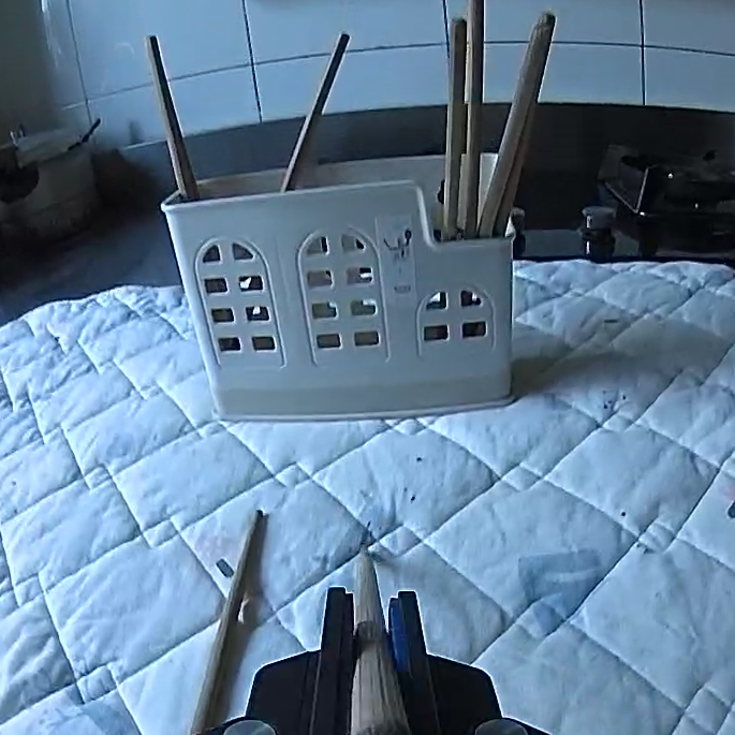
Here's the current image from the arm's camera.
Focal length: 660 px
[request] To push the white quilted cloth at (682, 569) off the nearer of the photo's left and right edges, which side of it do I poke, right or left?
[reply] left
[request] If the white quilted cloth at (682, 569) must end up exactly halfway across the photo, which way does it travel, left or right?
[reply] left
